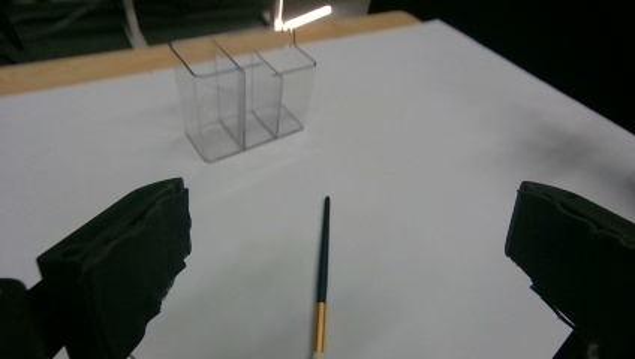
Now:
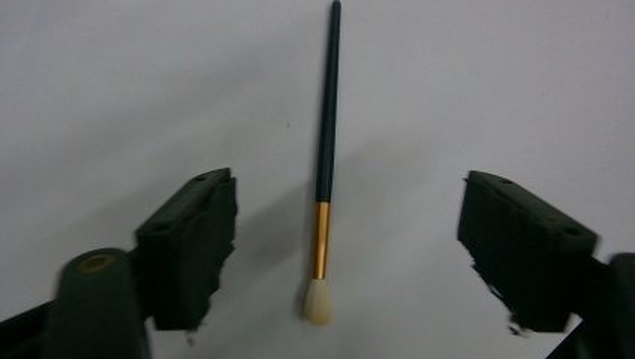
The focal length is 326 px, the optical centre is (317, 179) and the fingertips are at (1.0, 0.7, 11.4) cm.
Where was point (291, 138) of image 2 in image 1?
[301, 269]
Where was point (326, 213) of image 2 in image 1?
[322, 310]
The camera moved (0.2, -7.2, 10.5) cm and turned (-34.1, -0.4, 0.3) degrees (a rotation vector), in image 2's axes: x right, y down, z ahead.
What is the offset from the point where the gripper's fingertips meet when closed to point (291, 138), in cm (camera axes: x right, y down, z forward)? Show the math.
Same point in image 1: (301, 269)
Lens distortion: small
Corrected for the turn = (301, 269) rotated by (34.1, 0.4, -0.3) degrees = (303, 69)
Shift in y = 69 − 138 = -69 px
Pixels from centre = 69 − 179 = -110 px
Depth = (focal length × move down − pixels from centre × move ahead) / shift = (326 × (-7.2) − (-110) × 10.5) / (-69) = (-2347.2 − (-1155)) / (-69) = -1192.2 / (-69) = 17.3 cm
Right of the camera = (x − centre x) × depth / focal length = (291 − 317) × 17.3 / 326 = -1.4 cm
Down from the camera = (y − centre y) × depth / focal length = (138 − 179) × 17.3 / 326 = -2.2 cm
Offset = (right, down, depth) − fingertips = (-1.4, -2.2, 17.3) − (1.0, 0.7, 11.4) = (-2.4, -2.9, 5.9) cm
Between the fingers? no
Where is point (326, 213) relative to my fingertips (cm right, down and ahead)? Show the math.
Same point in image 1: (322, 310)
Lens distortion: small
Corrected for the turn = (322, 310) rotated by (34.1, 0.4, -0.3) degrees = (324, 108)
Shift in y = 108 − 213 = -105 px
Pixels from centre = 108 − 179 = -71 px
Depth = (focal length × move down − pixels from centre × move ahead) / shift = (326 × (-7.2) − (-71) × 10.5) / (-105) = (-2347.2 − (-745.5)) / (-105) = -1601.7 / (-105) = 15.3 cm
Right of the camera = (x − centre x) × depth / focal length = (326 − 317) × 15.3 / 326 = 0.4 cm
Down from the camera = (y − centre y) × depth / focal length = (213 − 179) × 15.3 / 326 = 1.6 cm
Offset = (right, down, depth) − fingertips = (0.4, 1.6, 15.3) − (1.0, 0.7, 11.4) = (-0.6, 0.9, 3.9) cm
Between the fingers? no
